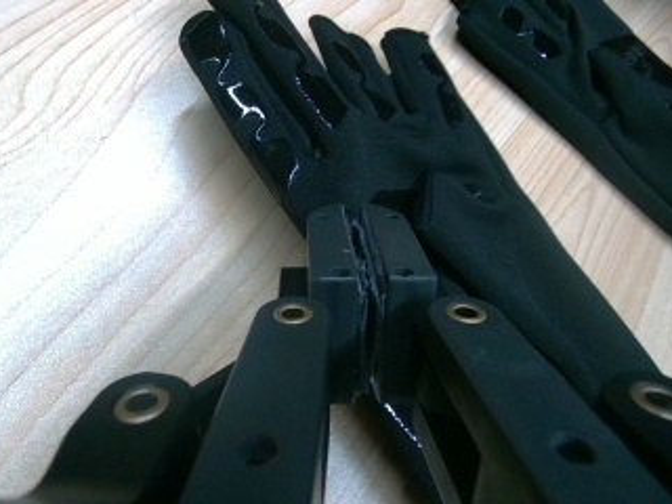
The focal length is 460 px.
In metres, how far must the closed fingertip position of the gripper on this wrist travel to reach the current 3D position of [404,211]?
0.026

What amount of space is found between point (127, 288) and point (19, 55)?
7.8 cm

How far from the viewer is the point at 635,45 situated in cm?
22.1

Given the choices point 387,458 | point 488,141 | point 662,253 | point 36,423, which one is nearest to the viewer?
point 36,423

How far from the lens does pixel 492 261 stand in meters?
0.123

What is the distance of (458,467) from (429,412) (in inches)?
0.44

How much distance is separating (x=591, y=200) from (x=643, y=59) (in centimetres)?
8.8

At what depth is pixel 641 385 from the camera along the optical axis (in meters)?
0.062

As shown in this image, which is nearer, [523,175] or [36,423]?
[36,423]

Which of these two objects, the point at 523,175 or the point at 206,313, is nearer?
the point at 206,313

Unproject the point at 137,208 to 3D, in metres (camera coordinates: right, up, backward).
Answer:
(-0.054, 0.012, -0.121)

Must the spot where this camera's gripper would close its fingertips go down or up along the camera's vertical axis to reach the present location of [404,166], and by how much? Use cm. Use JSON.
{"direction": "up", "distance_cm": 3.2}

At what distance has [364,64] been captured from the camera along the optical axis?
0.154m

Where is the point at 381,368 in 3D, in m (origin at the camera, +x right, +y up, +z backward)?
(0.008, -0.022, -0.086)

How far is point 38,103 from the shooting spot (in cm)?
12.3

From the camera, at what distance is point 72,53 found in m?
0.133

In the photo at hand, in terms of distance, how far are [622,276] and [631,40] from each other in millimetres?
126

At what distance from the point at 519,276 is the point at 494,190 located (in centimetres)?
2.9

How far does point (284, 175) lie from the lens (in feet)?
0.382

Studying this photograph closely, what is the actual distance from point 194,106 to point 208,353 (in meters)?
0.077

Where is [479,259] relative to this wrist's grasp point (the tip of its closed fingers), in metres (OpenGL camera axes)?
(0.031, 0.005, -0.008)

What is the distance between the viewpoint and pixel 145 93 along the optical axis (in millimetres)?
136

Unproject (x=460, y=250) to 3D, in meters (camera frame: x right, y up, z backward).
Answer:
(0.032, 0.000, -0.120)

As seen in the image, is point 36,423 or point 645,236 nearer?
point 36,423

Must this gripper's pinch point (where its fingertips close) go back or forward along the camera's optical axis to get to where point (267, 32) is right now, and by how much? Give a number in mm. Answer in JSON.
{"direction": "forward", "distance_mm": 22}

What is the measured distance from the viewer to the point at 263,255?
128 mm

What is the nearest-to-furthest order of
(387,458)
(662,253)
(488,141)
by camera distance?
1. (387,458)
2. (488,141)
3. (662,253)
